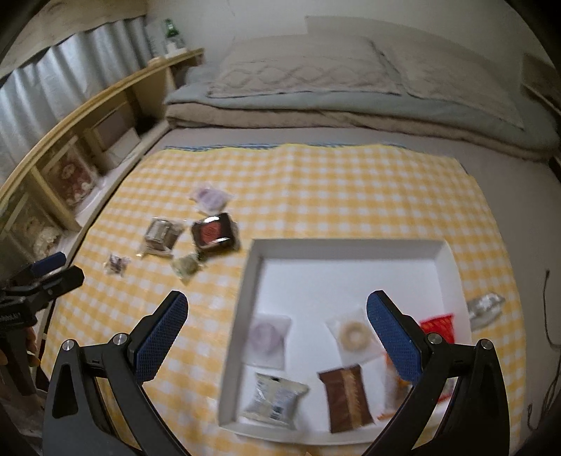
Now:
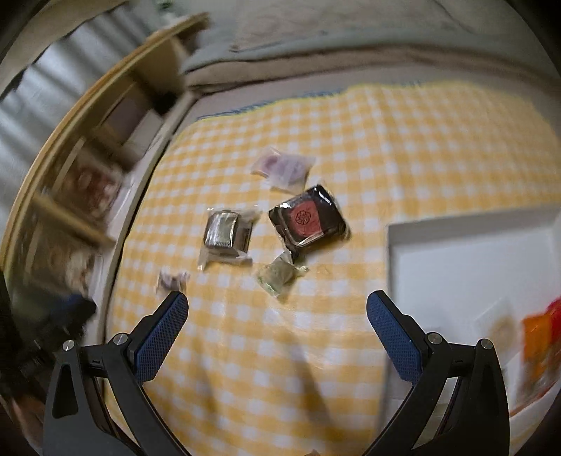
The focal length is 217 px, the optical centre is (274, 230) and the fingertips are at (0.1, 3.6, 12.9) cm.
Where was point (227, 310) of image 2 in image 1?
[149, 286]
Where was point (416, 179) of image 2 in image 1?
[299, 217]
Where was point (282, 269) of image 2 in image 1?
[189, 262]
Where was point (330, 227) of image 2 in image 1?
[224, 240]
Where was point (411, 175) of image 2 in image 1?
[297, 213]
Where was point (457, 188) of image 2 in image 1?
[331, 225]
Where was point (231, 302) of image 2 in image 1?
[153, 281]
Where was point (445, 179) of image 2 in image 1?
[323, 218]
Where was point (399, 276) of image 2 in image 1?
[265, 278]
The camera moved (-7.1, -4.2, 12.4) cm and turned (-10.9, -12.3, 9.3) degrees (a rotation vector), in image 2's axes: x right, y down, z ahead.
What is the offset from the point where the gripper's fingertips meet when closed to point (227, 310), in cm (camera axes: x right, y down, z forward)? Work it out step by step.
In image 1: (149, 286)
Lens distortion: too large to triangulate
Depth by eye ≈ 25.6 cm
Right of the camera ≈ -6.0 cm
Down from the camera ≈ 10.0 cm
Offset = (right, down, depth) − fingertips = (-6.0, 10.0, 25.6) − (0.1, 3.6, 12.9) = (-6.1, 6.4, 12.7) cm
Is that point where the fingertips would close? no
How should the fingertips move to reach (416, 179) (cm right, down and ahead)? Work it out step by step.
In image 1: (299, 217)
Lens distortion: too large to triangulate
Depth by eye ≈ 23.2 cm
Right of the camera ≈ 18.5 cm
Down from the camera ≈ -6.7 cm
Offset = (right, down, depth) − fingertips = (18.5, -6.7, 23.2) − (0.1, 3.6, 12.9) = (18.4, -10.3, 10.3) cm
Is that point where the fingertips would close? no
